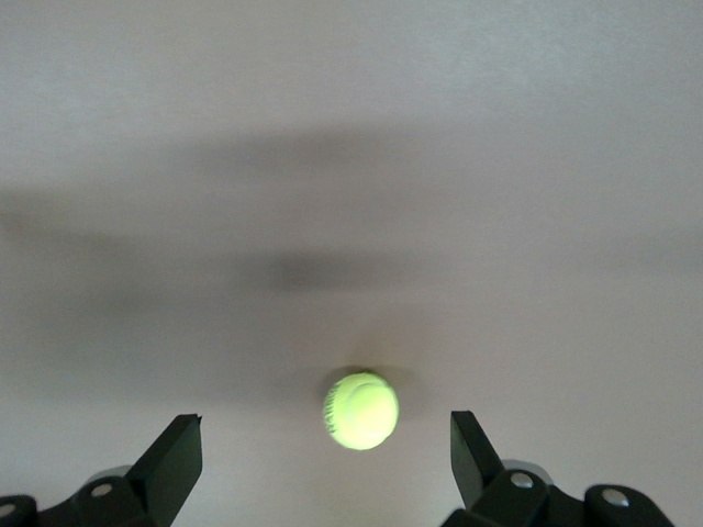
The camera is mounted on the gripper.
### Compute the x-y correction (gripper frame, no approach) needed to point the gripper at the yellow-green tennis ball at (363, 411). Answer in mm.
The gripper should go 20 mm to the right and 91 mm down.

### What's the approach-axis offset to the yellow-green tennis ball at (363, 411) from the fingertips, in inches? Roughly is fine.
It's 8 in.

